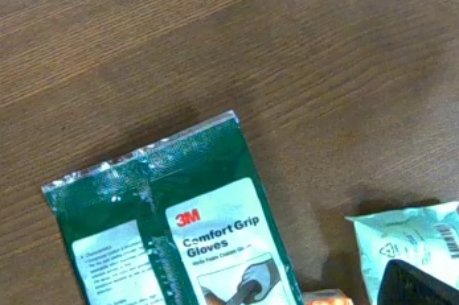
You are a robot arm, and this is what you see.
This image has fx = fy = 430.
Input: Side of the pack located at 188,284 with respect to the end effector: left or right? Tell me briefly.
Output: Should be right.
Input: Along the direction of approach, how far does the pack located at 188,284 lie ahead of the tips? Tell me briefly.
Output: 0.131 m more.
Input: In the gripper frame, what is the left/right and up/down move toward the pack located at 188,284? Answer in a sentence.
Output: It's 0.012 m to the right and 0.132 m down in the gripper's frame.
